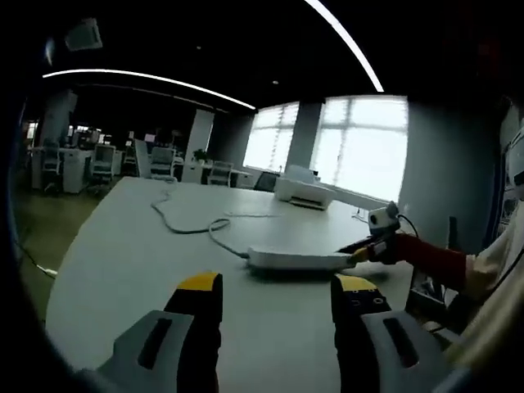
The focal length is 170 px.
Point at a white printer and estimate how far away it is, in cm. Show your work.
Location: (295, 187)
Opposite edges: (277, 180), (334, 195)
Apparent size = √((334 - 277)² + (195 - 180)²) = 59 px
Physical size ≈ 43.0 cm
Depth = focal length × physical size / apparent size = 170 × 43.0 / 59 = 123.9 cm
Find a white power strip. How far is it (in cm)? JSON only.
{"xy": [266, 258], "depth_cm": 28.3}
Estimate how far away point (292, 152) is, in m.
3.52
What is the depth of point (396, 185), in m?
2.04
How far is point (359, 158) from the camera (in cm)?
250.2
